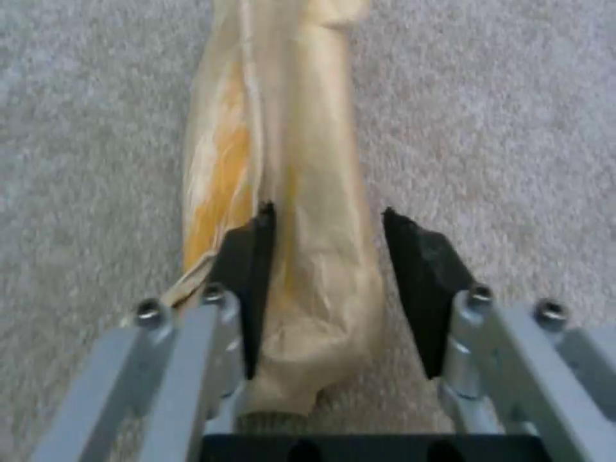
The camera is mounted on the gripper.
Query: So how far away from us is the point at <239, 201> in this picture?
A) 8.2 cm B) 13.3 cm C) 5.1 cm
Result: B
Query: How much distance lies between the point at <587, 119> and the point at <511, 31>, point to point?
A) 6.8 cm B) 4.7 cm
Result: A
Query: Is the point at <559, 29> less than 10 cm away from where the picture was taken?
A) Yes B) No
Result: B
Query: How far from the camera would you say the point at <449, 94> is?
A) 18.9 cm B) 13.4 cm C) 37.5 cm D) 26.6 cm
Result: A
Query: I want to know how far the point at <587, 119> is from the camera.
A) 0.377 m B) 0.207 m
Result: B
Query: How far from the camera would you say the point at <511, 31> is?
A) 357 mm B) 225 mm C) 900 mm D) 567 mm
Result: B
